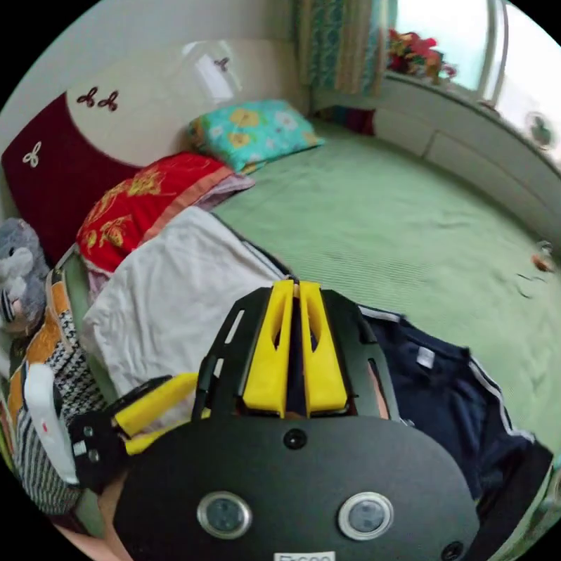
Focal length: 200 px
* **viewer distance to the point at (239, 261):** 317 mm
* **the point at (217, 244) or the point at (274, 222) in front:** the point at (217, 244)
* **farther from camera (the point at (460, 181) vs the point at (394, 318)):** the point at (460, 181)
